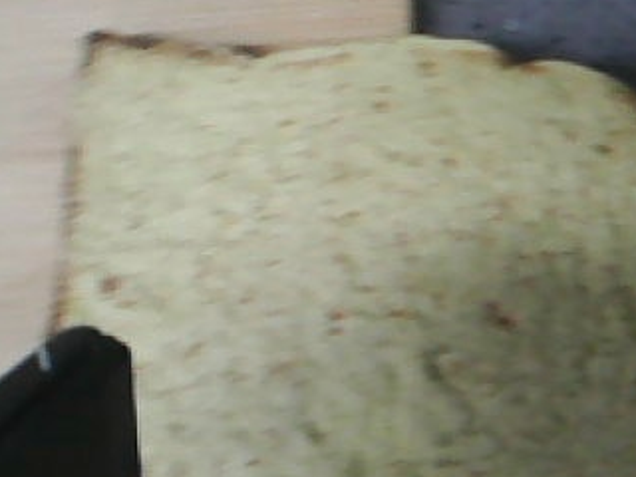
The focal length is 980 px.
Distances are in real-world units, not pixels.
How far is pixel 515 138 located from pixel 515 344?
4.5 centimetres

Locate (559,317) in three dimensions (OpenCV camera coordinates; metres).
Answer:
(0.052, 0.017, 0.211)

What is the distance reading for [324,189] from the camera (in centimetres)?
22.3

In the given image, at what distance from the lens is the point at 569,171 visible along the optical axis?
0.700 feet

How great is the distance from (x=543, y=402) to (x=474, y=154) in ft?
0.182

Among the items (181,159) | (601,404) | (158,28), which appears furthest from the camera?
(158,28)

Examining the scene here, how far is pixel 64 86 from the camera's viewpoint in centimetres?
25.2

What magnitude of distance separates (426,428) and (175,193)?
0.076 meters

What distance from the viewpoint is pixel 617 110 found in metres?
0.213

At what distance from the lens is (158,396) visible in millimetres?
223

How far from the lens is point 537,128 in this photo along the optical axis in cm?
21.5

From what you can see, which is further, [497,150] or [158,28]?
[158,28]

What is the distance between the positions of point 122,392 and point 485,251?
11.3cm

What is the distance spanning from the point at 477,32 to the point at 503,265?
0.073 meters

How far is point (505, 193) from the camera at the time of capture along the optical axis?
21.5 cm

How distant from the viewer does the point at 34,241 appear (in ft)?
0.818

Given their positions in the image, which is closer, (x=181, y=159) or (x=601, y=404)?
(x=601, y=404)

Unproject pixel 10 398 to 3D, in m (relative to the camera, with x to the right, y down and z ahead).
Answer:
(-0.029, 0.015, 0.101)

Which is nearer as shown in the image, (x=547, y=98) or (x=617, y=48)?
(x=547, y=98)

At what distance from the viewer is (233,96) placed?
8.98 inches

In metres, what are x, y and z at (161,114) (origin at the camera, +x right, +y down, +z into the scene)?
(-0.036, -0.029, 0.230)

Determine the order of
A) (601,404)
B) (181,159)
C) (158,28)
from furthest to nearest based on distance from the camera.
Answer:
(158,28), (181,159), (601,404)

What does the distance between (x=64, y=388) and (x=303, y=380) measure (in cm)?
11.8
